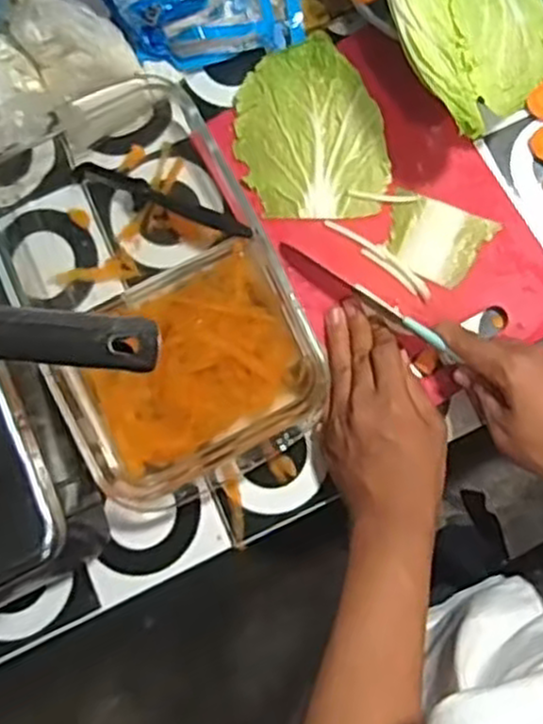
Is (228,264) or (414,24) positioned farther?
(228,264)

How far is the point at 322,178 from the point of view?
570mm

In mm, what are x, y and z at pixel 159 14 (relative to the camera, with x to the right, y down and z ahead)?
(-81, -250, 525)

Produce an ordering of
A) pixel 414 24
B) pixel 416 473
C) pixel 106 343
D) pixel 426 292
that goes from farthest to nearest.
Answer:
pixel 426 292 > pixel 416 473 > pixel 414 24 > pixel 106 343

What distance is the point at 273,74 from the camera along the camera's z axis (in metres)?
0.573

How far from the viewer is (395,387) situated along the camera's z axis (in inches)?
20.03

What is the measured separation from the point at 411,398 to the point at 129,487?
0.673 feet

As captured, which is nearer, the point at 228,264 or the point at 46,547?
the point at 46,547

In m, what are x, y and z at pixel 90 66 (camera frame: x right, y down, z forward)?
(-0.129, -0.213, 0.536)

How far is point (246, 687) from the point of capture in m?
1.411

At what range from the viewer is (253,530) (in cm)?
58.1

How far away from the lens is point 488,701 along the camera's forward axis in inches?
13.74

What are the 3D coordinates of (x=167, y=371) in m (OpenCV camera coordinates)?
(-0.073, 0.004, 0.569)

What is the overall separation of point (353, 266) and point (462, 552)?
39.8cm

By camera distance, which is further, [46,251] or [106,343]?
[46,251]

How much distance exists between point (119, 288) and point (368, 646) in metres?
0.312

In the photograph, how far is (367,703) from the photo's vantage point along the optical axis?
0.418 meters

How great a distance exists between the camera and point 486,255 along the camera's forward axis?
55.0 cm

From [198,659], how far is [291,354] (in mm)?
1020

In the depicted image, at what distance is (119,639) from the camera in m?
1.439

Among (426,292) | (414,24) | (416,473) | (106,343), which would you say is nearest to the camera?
(106,343)

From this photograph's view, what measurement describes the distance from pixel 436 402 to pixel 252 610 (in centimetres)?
94.8

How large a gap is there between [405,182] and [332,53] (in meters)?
0.116
